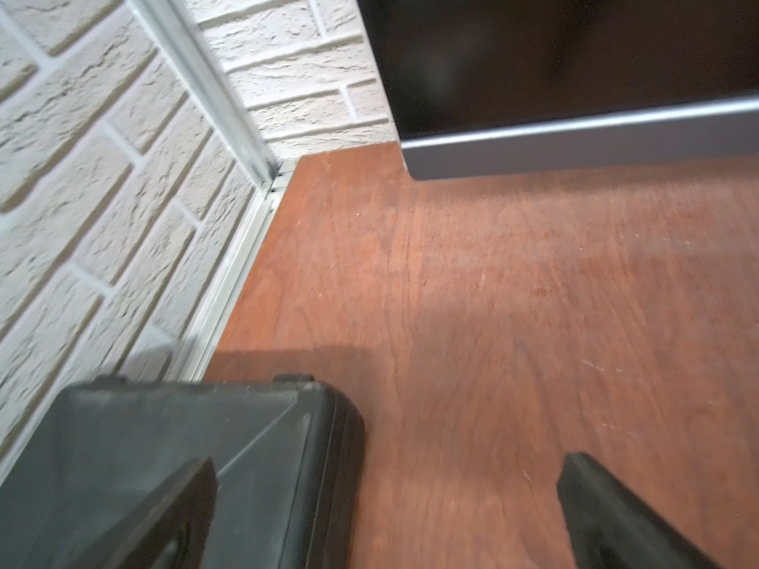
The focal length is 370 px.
The straight-line distance between the gripper tips and the black plastic case seen at x=280, y=434 is 124 millimeters.
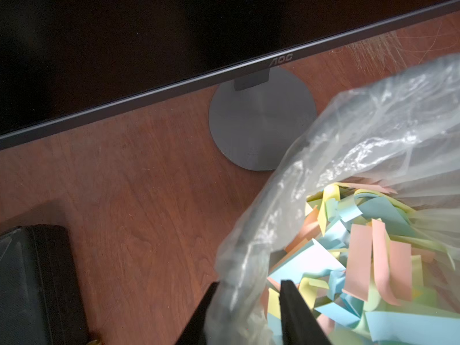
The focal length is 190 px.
The straight-line distance between the gripper tips and the blue note seen at x=412, y=328 is 159 millimeters.
